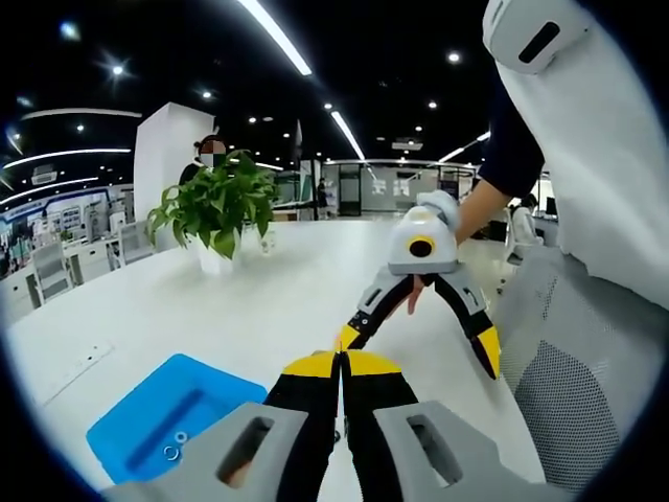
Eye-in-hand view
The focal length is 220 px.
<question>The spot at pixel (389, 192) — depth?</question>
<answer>5582 mm</answer>
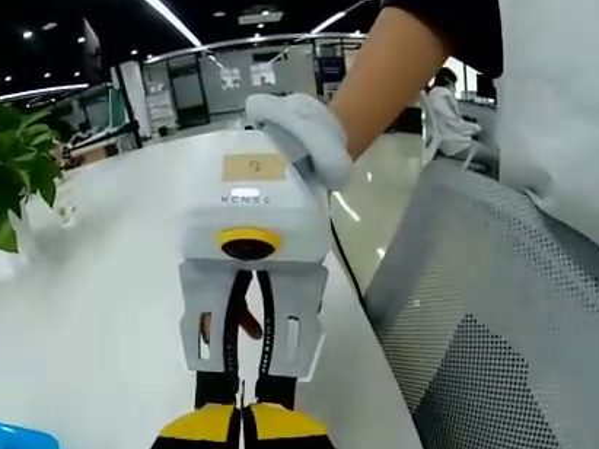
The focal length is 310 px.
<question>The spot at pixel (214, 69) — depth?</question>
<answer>5224 mm</answer>
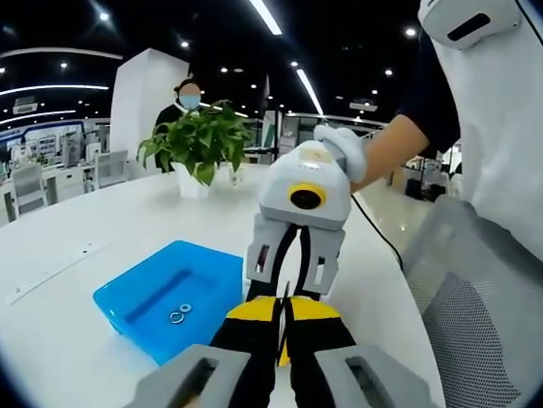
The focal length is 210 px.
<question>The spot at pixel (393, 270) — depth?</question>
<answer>312 mm</answer>
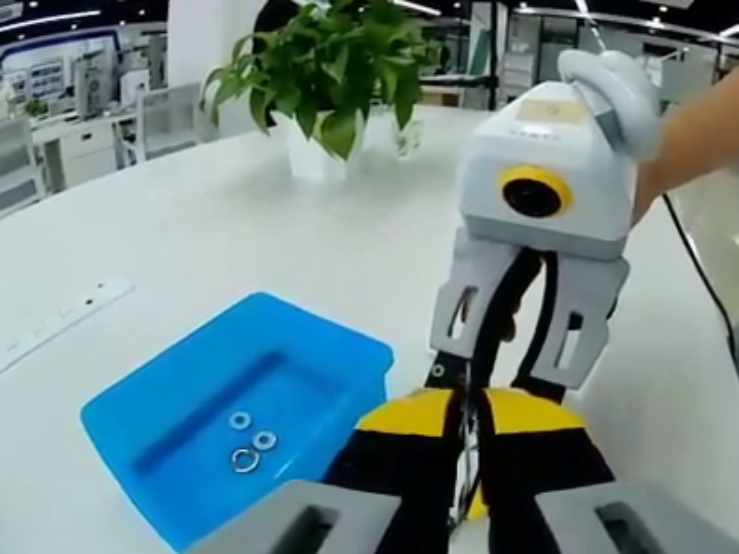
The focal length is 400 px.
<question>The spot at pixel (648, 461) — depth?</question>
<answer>179 mm</answer>
